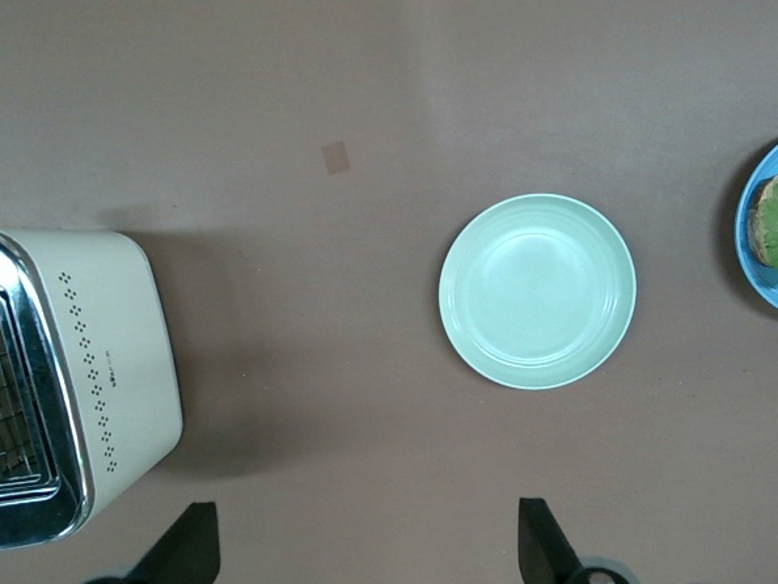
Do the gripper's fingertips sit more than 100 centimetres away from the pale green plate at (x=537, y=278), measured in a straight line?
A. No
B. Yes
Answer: A. No
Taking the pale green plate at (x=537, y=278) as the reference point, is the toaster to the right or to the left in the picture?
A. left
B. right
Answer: A. left
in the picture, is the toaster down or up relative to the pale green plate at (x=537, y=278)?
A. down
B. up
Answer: A. down
